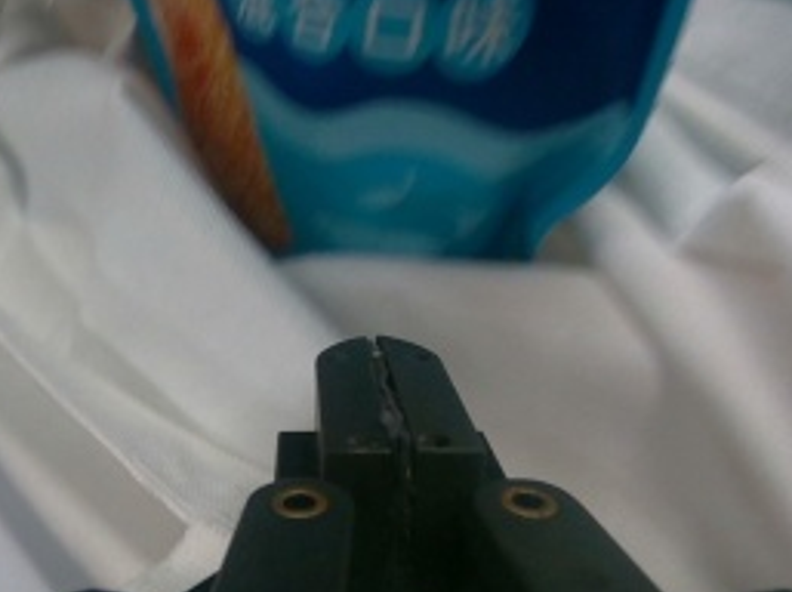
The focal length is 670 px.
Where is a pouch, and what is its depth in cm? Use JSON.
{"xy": [436, 94], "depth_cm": 12.3}
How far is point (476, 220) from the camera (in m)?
0.14
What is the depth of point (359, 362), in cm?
10.3
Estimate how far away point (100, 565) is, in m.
0.17
